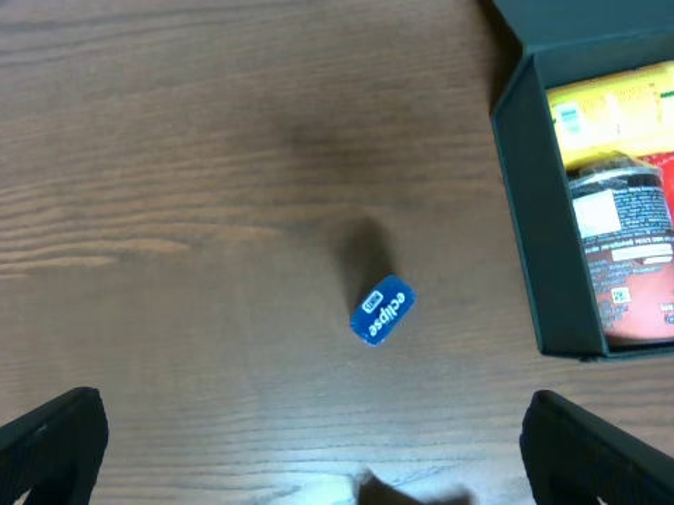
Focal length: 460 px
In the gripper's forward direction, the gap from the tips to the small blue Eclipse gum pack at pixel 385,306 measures 14.2 centimeters.
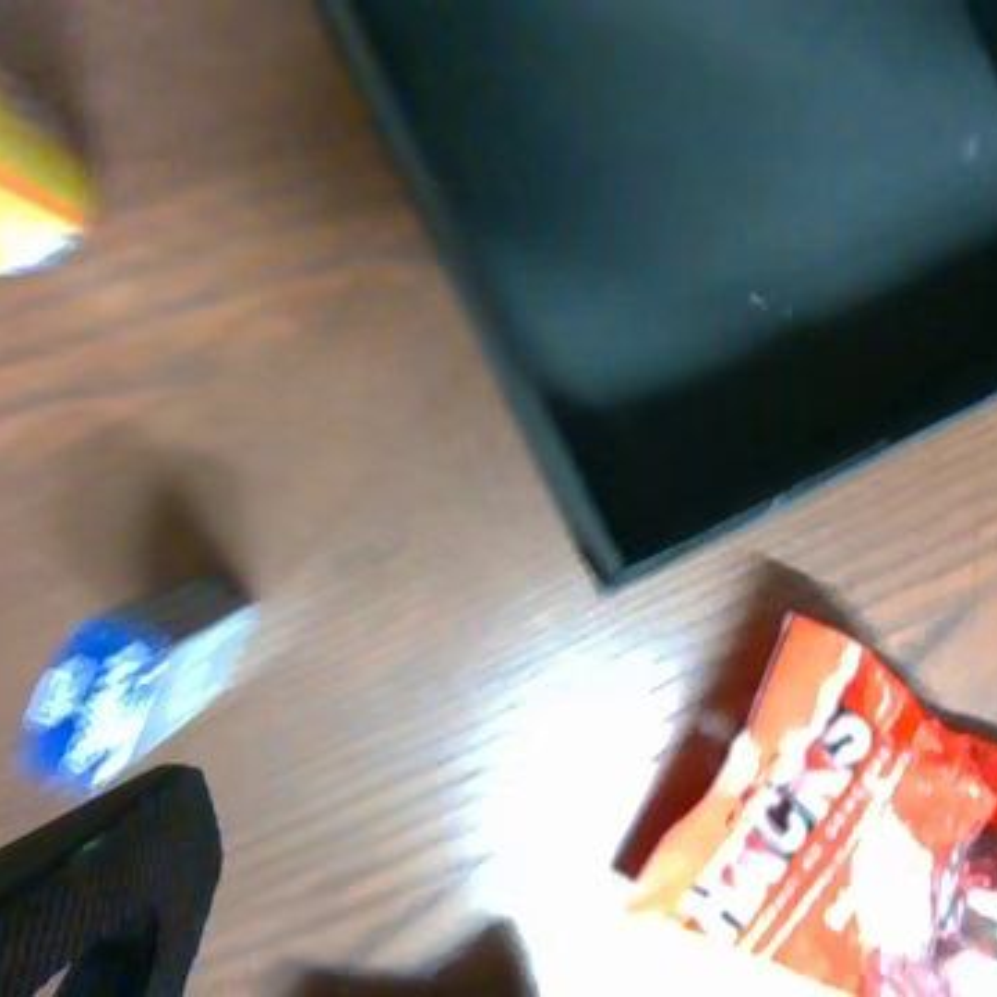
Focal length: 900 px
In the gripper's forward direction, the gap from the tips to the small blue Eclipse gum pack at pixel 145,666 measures 9.8 centimeters.
